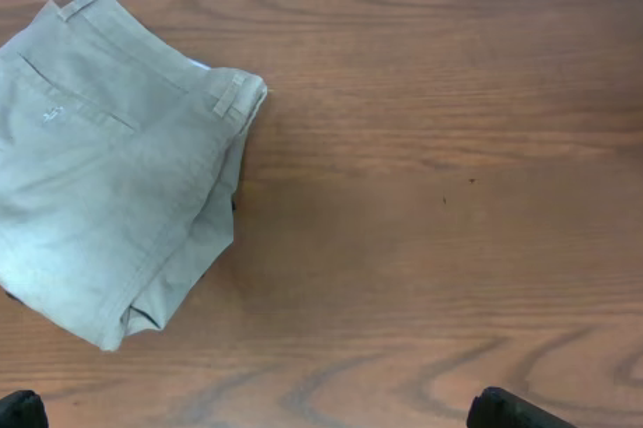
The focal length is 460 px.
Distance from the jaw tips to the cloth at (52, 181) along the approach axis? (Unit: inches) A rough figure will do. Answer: It's 10 in.
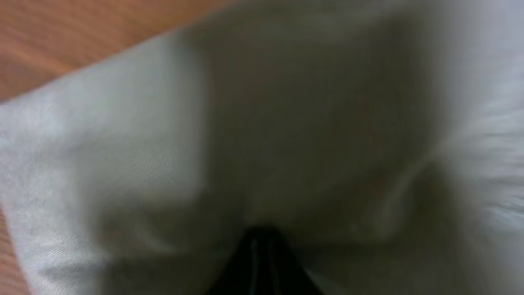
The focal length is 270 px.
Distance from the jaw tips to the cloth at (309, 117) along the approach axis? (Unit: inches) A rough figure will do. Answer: It's 1 in.
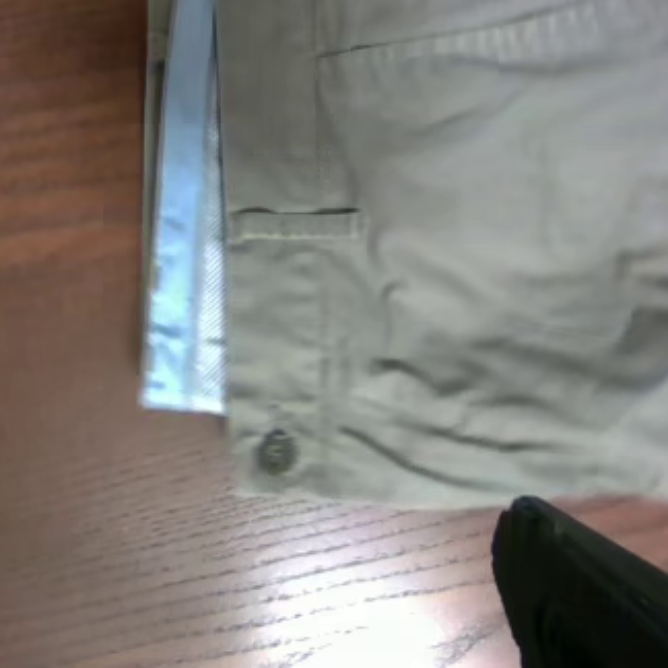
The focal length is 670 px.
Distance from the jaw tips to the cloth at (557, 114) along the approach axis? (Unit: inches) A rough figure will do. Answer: It's 8 in.
